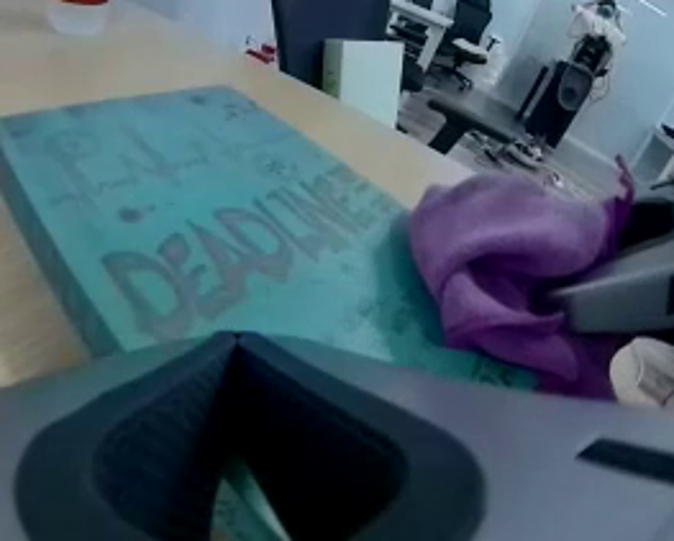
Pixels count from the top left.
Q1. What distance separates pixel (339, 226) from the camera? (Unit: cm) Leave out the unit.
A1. 18.8

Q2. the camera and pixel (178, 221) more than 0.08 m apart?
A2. yes

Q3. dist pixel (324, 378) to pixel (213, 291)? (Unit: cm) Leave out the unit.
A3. 5.9

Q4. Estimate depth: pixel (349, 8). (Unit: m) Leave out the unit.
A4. 0.787

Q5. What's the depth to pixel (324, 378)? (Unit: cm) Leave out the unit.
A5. 9.3

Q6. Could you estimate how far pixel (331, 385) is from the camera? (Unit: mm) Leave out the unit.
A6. 88

